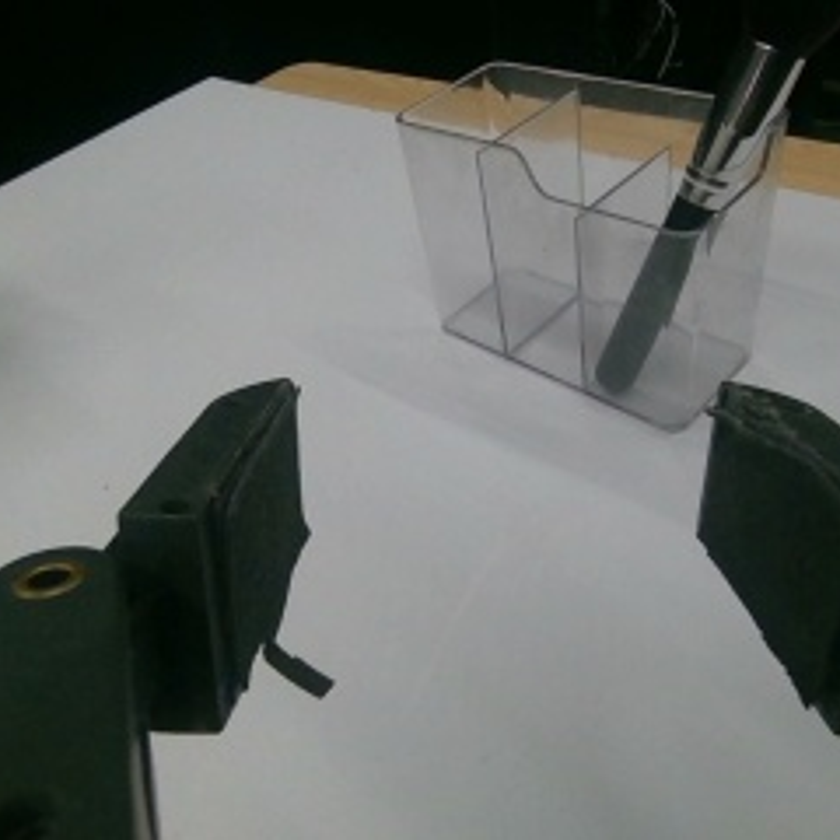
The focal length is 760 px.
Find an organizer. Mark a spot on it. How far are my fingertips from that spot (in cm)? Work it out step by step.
Where the fingertips would meet: at (503, 464), depth ≈ 11.2 cm
Organizer: at (544, 148), depth ≈ 29.1 cm
Ahead = object depth - fingertip depth = 29.1 - 11.2 = 17.9 cm
Right of the fingertips ≈ 3.0 cm
Down from the fingertips ≈ -11.0 cm
Distance = sqrt(ahead^2 + right^2 + down^2) = sqrt(17.9^2 + 3.0^2 + (-11.0)^2) = 21.2 cm
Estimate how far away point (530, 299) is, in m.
0.294
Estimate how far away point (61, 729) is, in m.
0.053
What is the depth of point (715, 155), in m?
0.245
